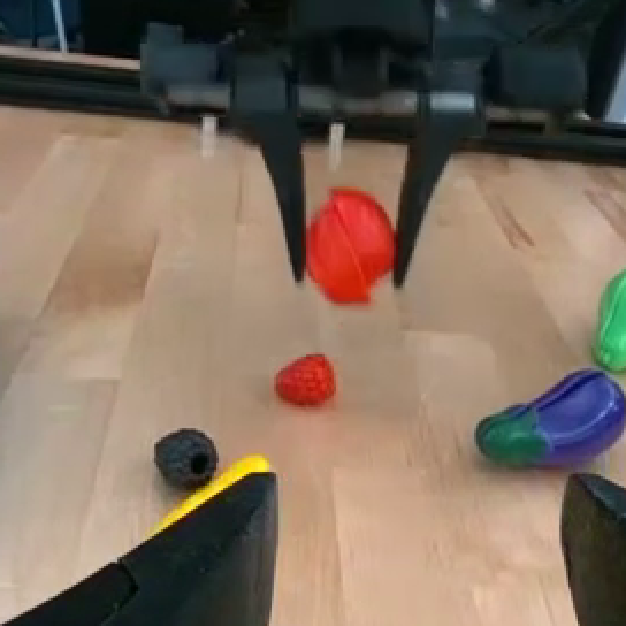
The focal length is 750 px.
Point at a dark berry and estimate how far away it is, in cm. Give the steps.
Pixel: (187, 459)
Opposite edges: (173, 432), (200, 486)
Size in pixels = √((200 − 173)² + (486 − 432)²) = 60 px
Physical size ≈ 2.3 cm
Depth = focal length × physical size / size in pixels = 750 × 2.3 / 60 = 28.7 cm
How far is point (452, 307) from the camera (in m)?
0.431
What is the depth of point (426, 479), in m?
0.311
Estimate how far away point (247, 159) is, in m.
0.571
